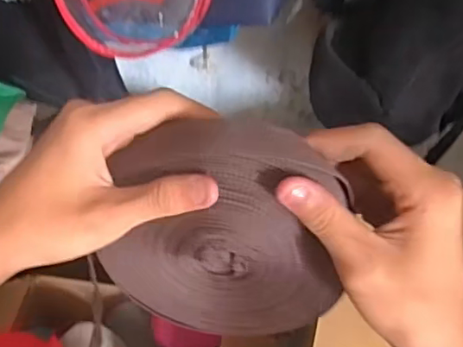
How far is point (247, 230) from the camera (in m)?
0.30
